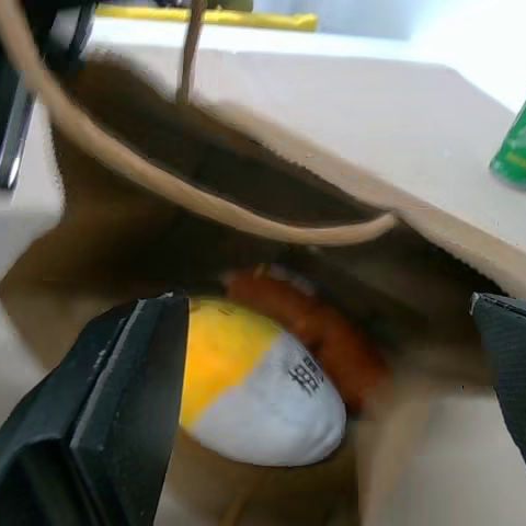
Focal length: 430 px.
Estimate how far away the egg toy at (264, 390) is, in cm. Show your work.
Real size: about 6.2 cm
Edges: (258, 465), (271, 321)
Size in the image = sqrt((271 - 258)^2 + (465 - 321)^2) = 145 px
Depth = focal length * real size / size in the image = 430 * 6.2 / 145 = 18.4 cm
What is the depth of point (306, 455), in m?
0.170
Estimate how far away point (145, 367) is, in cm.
6.8
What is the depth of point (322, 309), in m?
0.223
